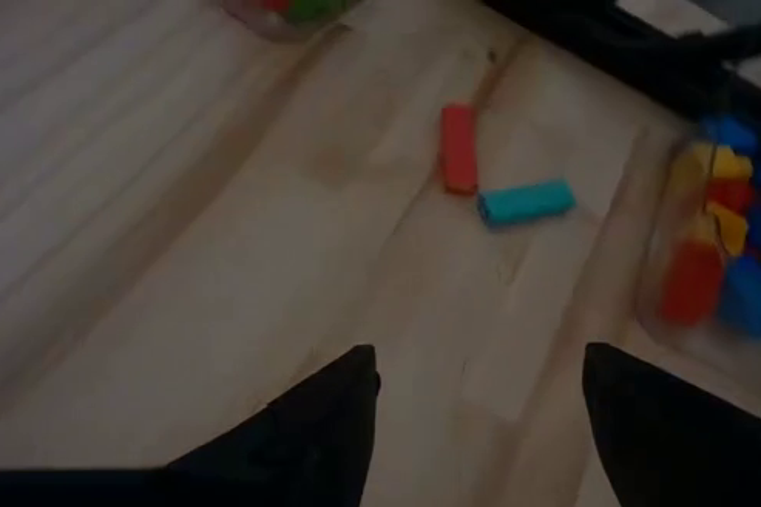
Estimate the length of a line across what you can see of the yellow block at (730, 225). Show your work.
Physical span ~ 3.6 cm
Endpoints: (721, 205), (743, 251)
Apparent span = sqrt((743 - 721)**2 + (251 - 205)**2) = 51 px
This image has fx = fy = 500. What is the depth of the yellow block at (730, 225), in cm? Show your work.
Depth = focal length * physical span / apparent span = 500 * 3.6 / 51 = 35.3 cm
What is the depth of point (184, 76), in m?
0.367
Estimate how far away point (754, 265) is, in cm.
36.6
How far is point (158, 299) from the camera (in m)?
0.296
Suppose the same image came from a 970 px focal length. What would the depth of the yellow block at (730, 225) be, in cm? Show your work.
Depth = focal length * physical span / apparent span = 970 * 3.6 / 51 = 68.5 cm
